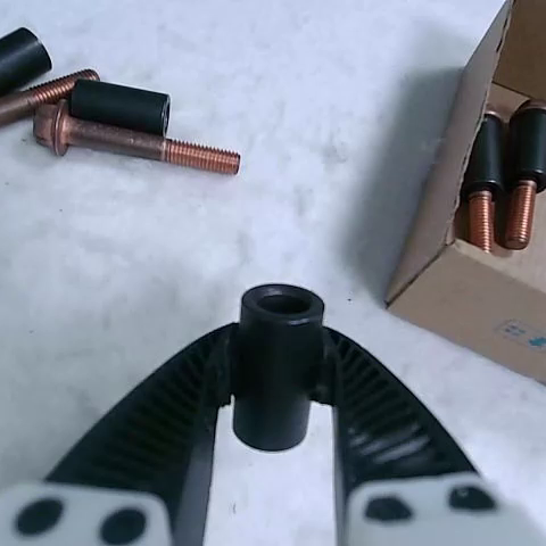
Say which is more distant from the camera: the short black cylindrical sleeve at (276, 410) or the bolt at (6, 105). bolt
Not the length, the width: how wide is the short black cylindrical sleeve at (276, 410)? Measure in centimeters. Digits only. 1.9
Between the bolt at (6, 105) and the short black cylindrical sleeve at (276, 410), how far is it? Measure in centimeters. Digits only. 15.0
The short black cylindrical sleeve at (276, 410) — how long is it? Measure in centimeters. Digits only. 4.1
